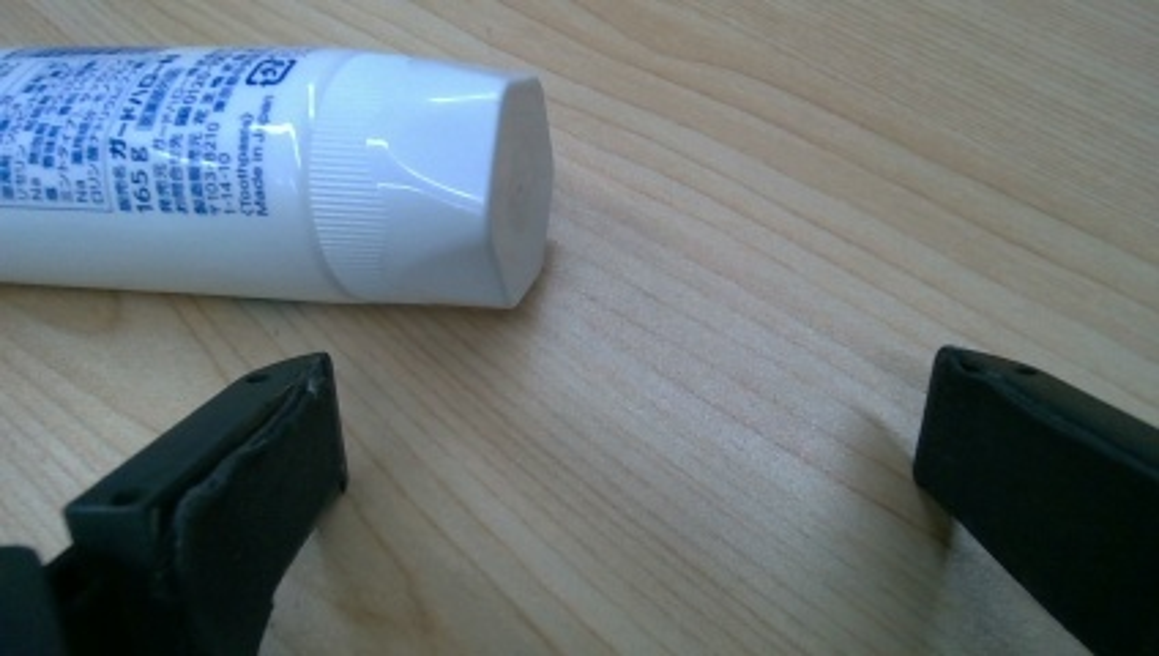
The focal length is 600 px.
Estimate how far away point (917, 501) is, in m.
0.098
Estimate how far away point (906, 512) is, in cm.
9.7
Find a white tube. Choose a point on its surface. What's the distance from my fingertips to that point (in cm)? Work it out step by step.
Where the fingertips would meet: pixel (625, 362), depth ≈ 11.2 cm
White tube: pixel (299, 173), depth ≈ 8.0 cm
Ahead = object depth - fingertip depth = 8.0 - 11.2 = -3.2 cm
Right of the fingertips ≈ -4.7 cm
Down from the fingertips ≈ -2.7 cm
Straight-line distance = √(ahead² + right² + down²) = √((-3.2)² + (-4.7)² + (-2.7)²) = 6.3 cm
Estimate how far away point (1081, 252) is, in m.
0.119
